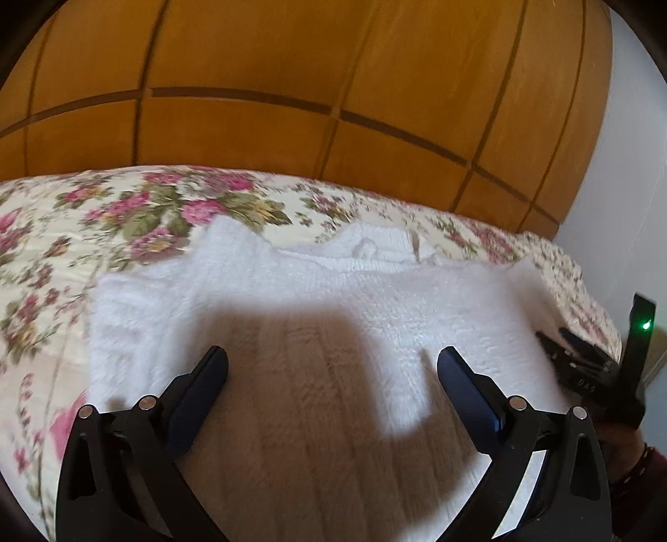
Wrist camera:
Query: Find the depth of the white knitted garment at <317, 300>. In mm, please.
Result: 153
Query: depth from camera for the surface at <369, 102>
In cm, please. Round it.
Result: 42
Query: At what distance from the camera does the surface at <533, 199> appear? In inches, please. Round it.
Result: 27
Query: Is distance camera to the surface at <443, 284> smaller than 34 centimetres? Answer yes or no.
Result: Yes.
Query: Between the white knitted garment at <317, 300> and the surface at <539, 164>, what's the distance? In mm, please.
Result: 917
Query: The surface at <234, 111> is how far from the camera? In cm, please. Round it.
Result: 37
